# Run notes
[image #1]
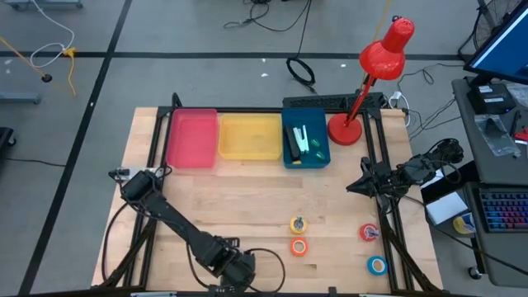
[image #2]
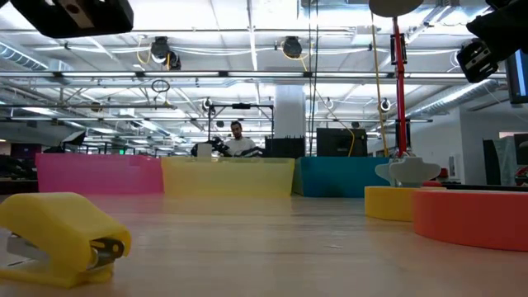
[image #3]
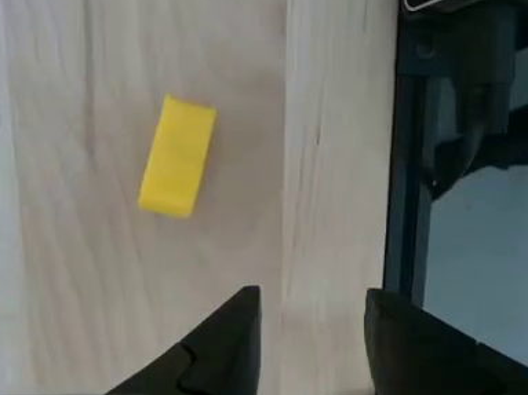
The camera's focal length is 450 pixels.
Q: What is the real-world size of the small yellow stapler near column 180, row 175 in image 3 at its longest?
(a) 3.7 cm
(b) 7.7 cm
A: (a) 3.7 cm
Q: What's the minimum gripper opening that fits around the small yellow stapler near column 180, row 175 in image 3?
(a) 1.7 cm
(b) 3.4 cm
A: (a) 1.7 cm
